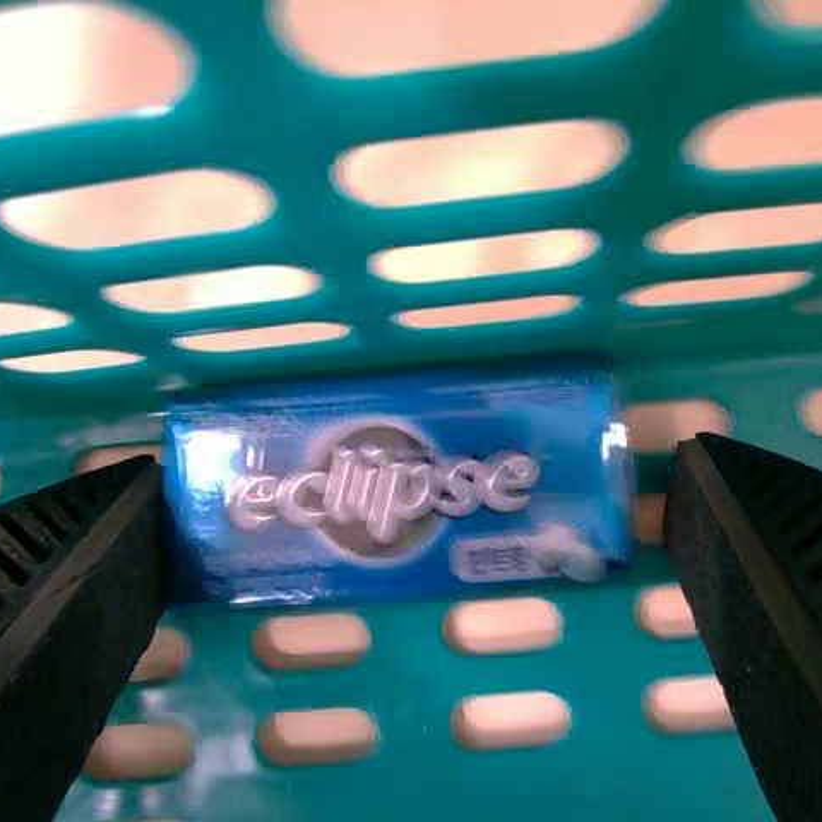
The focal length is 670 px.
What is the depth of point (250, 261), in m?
0.07
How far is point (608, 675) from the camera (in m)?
0.13
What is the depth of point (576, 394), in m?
0.11
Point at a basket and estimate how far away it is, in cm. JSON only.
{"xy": [756, 201], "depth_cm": 7.1}
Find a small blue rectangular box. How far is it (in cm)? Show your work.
Pixel: (428, 483)
Edges: (168, 503), (627, 467)
Size in the image = √((627 − 168)² + (503 − 467)²) = 460 px
Actual size ≈ 7.5 cm
Depth = focal length × actual size ÷ size in the image = 670 × 7.5 ÷ 460 = 10.9 cm
